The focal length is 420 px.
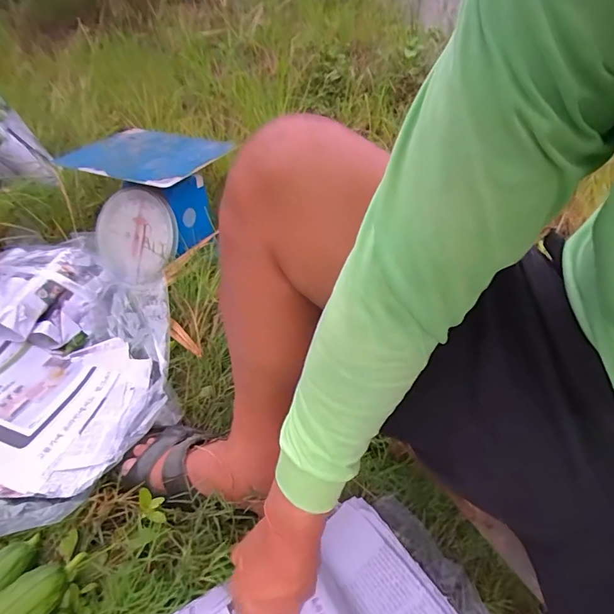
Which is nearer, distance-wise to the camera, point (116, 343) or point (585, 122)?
point (585, 122)

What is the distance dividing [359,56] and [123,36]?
39.68 inches

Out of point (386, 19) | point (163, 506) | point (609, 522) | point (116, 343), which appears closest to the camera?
point (609, 522)

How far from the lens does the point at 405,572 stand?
48.6 cm

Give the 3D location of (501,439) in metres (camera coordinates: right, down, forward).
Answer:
(0.149, 0.102, 0.321)

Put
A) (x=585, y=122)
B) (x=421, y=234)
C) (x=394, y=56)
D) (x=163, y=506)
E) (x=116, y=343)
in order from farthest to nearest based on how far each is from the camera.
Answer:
(x=394, y=56)
(x=116, y=343)
(x=163, y=506)
(x=421, y=234)
(x=585, y=122)

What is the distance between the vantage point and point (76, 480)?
56.6cm

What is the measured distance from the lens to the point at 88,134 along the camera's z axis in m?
1.33

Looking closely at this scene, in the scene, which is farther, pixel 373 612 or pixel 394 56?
pixel 394 56

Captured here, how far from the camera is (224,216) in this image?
378 mm

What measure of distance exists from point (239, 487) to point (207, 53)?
6.651 ft

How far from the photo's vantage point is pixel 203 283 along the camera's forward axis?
773 mm

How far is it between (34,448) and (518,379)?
2.121ft

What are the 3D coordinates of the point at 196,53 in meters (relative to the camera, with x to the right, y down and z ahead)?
(-0.498, -1.142, 1.883)

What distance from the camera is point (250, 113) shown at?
127.1cm

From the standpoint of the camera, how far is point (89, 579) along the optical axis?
19.61 inches

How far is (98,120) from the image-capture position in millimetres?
1341

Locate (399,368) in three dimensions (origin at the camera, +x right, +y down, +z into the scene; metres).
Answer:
(0.067, 0.045, 0.304)

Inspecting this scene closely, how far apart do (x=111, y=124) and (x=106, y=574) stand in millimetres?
1345

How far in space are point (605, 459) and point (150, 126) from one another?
140.1 cm

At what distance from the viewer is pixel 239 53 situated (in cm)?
223.0

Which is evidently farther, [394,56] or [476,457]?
[394,56]

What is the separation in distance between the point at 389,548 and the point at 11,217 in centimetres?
101.0
